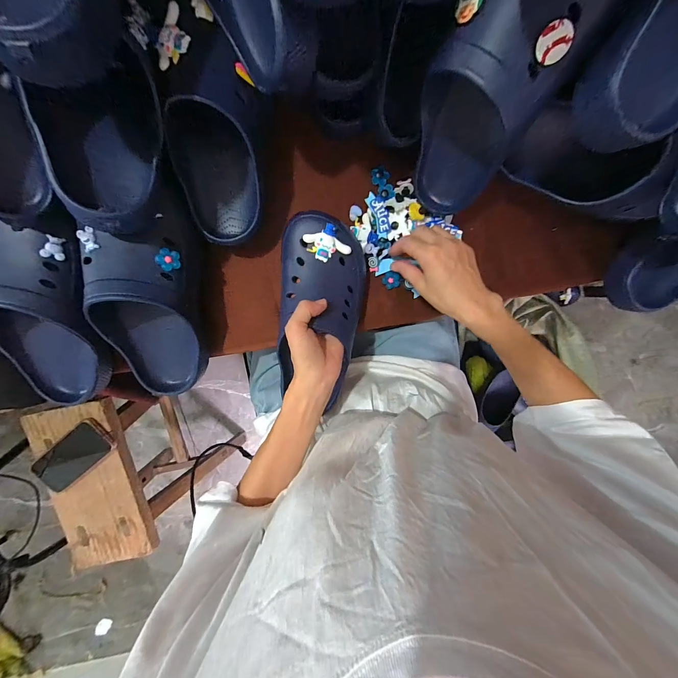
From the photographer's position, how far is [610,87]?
9.68 inches

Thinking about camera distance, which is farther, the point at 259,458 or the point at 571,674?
the point at 259,458

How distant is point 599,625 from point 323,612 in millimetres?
146

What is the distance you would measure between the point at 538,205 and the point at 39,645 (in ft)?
7.79

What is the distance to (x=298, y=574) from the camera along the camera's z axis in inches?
7.79

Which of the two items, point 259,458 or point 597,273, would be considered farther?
point 597,273

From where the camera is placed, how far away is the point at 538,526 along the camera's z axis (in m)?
0.21

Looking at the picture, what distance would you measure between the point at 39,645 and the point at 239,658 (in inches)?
81.01

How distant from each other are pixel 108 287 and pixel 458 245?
1.273 feet

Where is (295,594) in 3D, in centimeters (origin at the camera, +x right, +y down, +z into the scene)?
(-2.7, 15.8, 18.9)

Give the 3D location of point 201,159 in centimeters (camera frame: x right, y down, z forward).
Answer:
(-15.6, -20.5, 34.6)

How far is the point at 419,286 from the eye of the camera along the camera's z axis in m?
0.37

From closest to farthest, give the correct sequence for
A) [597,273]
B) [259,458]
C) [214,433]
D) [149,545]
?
[259,458]
[597,273]
[149,545]
[214,433]

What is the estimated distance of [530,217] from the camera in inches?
17.19

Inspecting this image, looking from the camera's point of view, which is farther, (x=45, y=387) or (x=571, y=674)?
(x=45, y=387)

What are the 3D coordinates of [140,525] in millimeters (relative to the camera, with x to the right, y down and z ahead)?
(-419, 394, 643)

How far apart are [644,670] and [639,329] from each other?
5.105 feet

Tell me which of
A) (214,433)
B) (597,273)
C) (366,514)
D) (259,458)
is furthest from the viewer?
(214,433)

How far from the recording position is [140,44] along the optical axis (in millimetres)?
265

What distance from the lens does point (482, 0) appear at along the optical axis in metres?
0.24

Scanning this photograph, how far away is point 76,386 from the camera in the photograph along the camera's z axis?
1.355ft

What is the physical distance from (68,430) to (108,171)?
55.5 centimetres

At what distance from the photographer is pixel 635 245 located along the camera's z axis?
404mm
